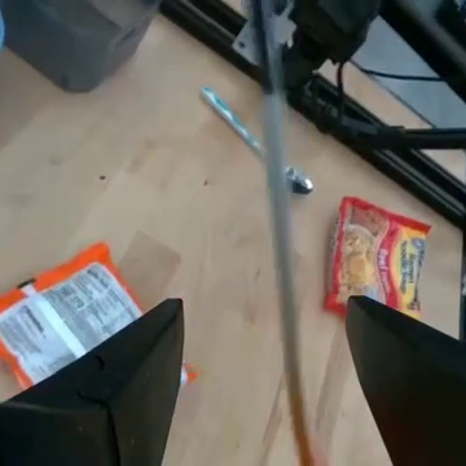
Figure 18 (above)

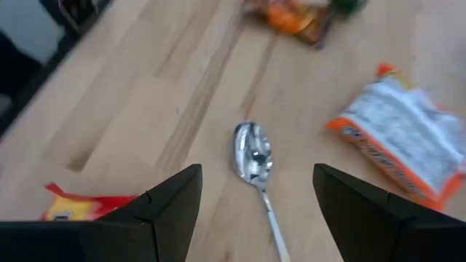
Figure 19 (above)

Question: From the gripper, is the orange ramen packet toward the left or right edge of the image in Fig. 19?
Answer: Right

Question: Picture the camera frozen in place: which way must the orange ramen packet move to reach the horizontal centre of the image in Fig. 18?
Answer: Left

